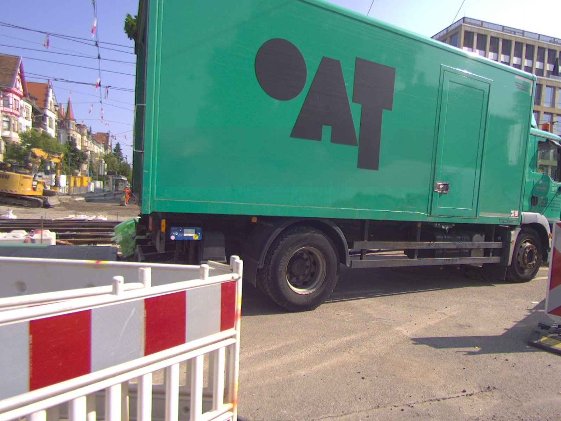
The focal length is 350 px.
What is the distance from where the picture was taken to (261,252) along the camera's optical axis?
4.07m

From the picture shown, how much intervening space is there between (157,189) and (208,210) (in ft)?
1.81

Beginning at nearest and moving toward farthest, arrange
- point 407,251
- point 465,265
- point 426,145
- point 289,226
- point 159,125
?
point 159,125, point 289,226, point 426,145, point 407,251, point 465,265

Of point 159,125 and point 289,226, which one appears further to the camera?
point 289,226

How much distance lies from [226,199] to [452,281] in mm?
4485

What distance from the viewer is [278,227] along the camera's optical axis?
4206 mm

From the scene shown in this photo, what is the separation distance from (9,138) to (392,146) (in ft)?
232

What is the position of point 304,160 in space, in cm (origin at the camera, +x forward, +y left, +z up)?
(417, -29, 57)

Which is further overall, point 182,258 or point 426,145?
point 426,145

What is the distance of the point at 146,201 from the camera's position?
3.43 m

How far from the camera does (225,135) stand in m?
3.71

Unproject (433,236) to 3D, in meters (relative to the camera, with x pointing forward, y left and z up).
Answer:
(5.46, -2.43, -0.40)

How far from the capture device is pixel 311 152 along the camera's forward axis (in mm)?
4214

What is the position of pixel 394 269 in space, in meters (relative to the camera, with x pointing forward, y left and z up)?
(6.84, -2.27, -1.12)

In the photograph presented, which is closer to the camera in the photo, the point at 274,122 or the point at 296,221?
the point at 274,122

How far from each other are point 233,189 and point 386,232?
10.3 feet

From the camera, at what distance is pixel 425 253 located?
5571mm

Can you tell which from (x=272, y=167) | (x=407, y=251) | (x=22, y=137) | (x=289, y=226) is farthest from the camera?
(x=22, y=137)

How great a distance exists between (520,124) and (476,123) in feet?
3.54

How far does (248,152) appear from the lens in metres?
3.90

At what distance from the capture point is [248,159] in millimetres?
3871

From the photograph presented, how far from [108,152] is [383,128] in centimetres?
6363

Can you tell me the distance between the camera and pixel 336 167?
441cm
